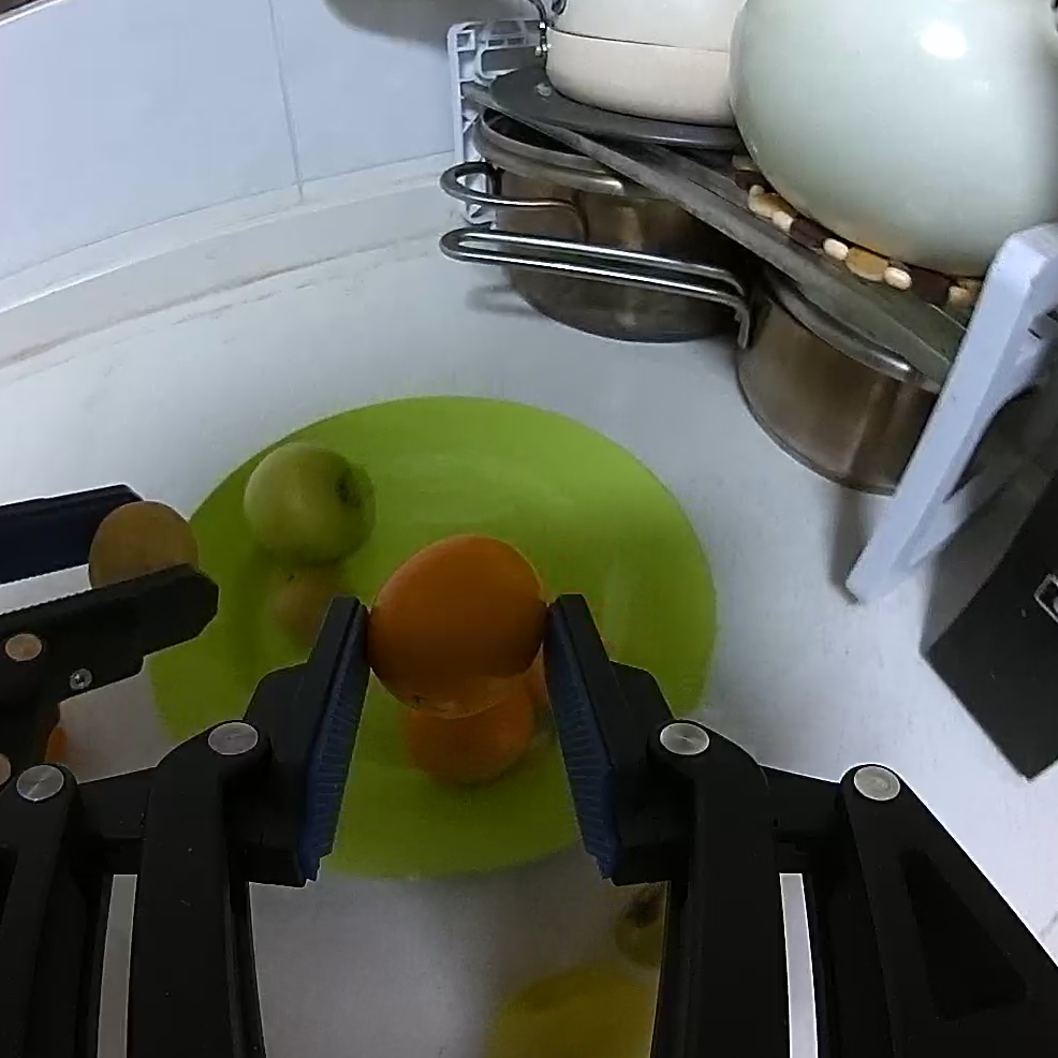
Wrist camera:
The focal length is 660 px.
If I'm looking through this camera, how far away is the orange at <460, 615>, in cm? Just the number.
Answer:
11.1
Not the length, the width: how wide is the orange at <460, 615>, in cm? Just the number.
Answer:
2.9
